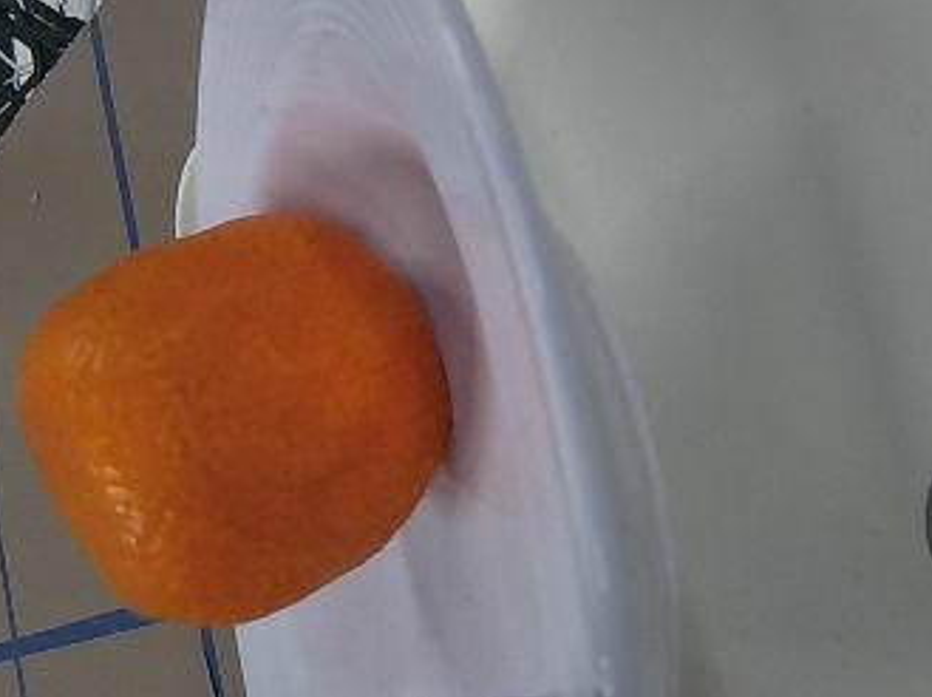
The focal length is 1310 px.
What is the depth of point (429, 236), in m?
0.216
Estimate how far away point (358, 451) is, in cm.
21.4
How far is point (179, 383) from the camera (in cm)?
20.4
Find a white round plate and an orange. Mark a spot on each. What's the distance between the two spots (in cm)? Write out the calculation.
White round plate: at (349, 97), depth ≈ 21.7 cm
Orange: at (236, 412), depth ≈ 20.5 cm
Offset in the image plane ≈ 5.4 cm
Depth offset = 21.7 − 20.5 = 1.2 cm
Distance = √(offset in the image plane² + depth offset²) = √(5.4² + 1.2²) = 5.5 cm
